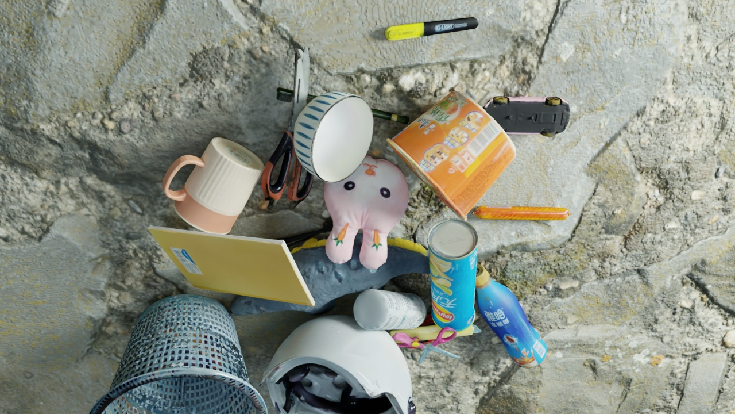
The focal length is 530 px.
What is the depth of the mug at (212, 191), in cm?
69.9
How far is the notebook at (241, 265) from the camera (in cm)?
72.6
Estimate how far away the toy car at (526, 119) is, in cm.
74.4
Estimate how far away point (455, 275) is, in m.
0.75
